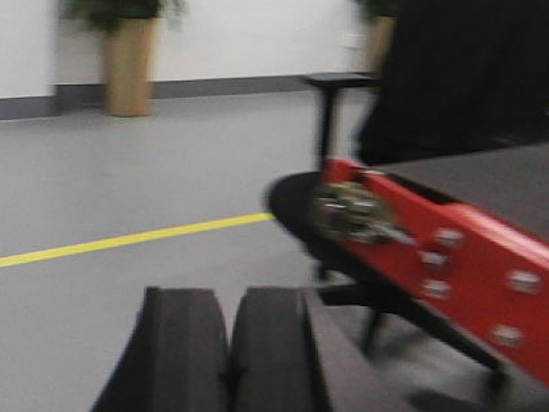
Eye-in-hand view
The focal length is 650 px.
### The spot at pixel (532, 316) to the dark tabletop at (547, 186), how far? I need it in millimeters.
~276 mm

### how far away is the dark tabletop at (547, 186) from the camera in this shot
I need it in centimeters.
~84.1 cm

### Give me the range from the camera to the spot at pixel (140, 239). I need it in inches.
~85.2 in

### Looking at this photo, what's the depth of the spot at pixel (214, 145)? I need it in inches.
~122.3 in

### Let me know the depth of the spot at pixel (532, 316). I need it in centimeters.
~61.8 cm

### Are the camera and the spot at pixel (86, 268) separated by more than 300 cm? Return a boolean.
false

